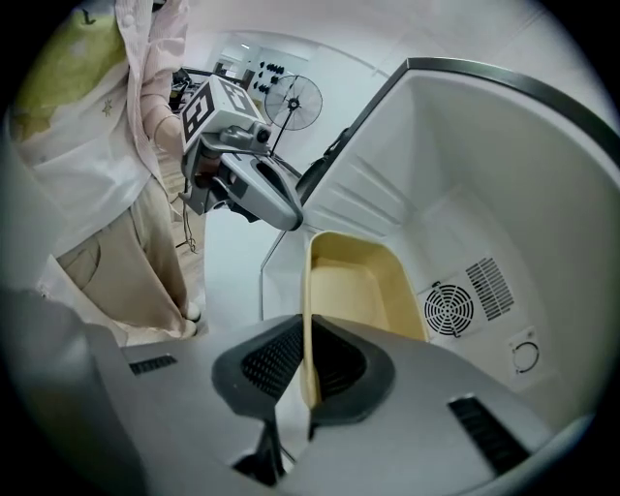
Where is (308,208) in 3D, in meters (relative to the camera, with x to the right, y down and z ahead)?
(-0.003, -0.053, 0.205)

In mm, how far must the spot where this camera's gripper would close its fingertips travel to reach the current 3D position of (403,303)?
110

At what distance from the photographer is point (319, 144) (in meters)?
1.83

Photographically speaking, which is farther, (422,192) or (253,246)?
(253,246)

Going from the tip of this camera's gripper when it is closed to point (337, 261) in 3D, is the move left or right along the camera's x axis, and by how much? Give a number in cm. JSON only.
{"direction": "right", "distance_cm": 3.7}

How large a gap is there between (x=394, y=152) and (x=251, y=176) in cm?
16.3

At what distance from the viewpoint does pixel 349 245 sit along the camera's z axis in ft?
0.51

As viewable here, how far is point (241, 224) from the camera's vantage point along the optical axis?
0.43 meters

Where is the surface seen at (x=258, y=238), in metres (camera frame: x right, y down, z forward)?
(-0.162, -0.021, 0.437)

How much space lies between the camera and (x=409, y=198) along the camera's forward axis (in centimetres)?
20.3

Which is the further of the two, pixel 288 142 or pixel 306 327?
pixel 288 142

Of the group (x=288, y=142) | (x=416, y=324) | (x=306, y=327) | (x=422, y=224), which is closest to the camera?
(x=306, y=327)

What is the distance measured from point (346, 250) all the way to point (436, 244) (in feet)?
0.63

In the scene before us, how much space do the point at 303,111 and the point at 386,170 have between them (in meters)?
2.26

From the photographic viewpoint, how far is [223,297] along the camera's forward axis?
0.30 meters

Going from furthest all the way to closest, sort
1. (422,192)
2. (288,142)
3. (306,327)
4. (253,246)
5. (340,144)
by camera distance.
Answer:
1. (288,142)
2. (253,246)
3. (422,192)
4. (340,144)
5. (306,327)

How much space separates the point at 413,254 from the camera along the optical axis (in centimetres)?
24.7

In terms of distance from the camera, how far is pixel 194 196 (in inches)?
6.23

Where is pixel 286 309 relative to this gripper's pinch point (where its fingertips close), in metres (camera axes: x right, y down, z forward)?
(-0.048, 0.092, 0.206)

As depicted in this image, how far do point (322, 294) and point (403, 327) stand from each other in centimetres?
9.5

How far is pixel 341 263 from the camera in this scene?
6.33 inches

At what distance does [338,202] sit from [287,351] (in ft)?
0.60

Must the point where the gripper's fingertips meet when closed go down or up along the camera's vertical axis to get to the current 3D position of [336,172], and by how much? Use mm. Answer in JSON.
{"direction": "up", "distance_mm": 141}

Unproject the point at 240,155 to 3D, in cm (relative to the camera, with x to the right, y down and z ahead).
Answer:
(-7.6, -9.8, 13.6)

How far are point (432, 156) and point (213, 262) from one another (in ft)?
1.55

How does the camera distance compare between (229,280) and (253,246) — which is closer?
(229,280)

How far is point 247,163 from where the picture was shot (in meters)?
0.14
